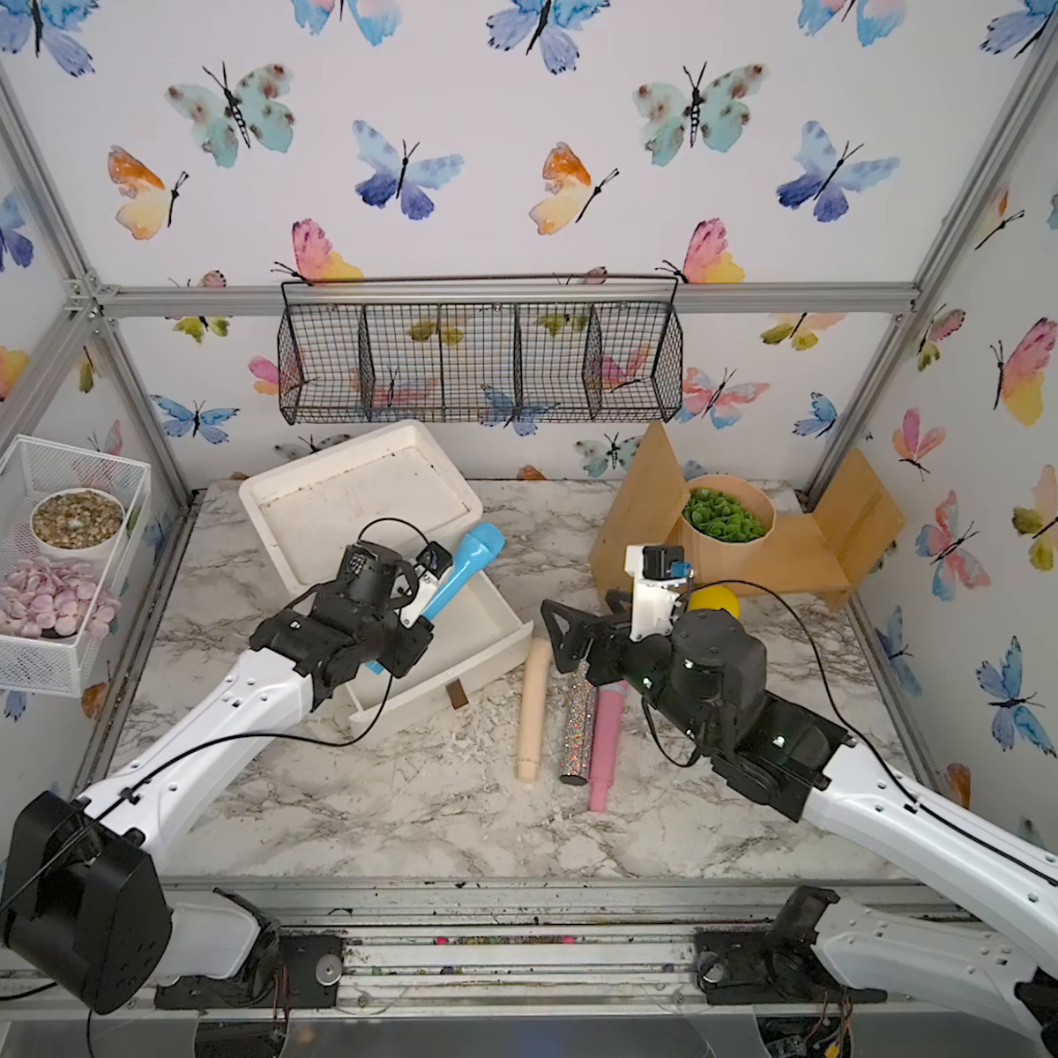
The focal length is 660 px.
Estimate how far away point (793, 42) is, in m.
0.744
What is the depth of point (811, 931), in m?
0.643
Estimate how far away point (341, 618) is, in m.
0.621
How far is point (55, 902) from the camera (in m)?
0.439
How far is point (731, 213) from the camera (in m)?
0.893
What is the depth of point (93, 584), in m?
0.669
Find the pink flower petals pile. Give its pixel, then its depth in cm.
(43, 597), 63.7 cm
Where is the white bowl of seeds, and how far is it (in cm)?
(69, 521), 73.5 cm
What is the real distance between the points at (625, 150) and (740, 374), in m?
0.410
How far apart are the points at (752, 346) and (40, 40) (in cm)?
100.2
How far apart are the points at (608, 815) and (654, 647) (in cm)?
34.6
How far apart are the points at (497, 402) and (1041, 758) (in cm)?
86.9
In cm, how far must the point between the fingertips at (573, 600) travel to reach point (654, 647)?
12.2
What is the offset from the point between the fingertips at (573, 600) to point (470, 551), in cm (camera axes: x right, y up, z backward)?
-11.2, 5.5, -9.7
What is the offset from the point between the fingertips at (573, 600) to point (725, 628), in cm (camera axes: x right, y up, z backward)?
9.4, -1.1, 18.4
